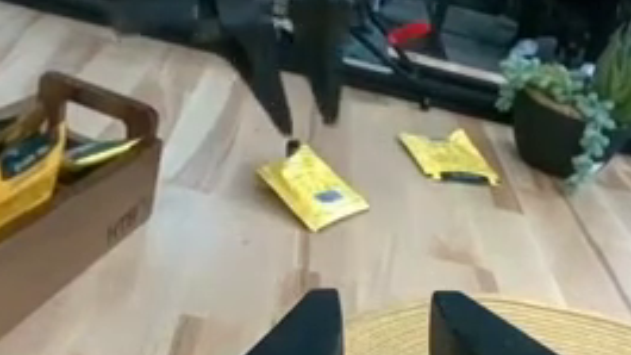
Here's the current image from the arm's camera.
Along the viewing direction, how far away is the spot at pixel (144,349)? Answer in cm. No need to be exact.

34 cm

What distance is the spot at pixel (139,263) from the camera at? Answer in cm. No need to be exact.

40 cm

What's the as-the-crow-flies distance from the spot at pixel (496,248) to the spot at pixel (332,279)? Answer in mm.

138 mm

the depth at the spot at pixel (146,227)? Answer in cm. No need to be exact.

43 cm

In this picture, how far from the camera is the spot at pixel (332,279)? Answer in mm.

425 mm

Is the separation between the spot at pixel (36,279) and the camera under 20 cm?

no

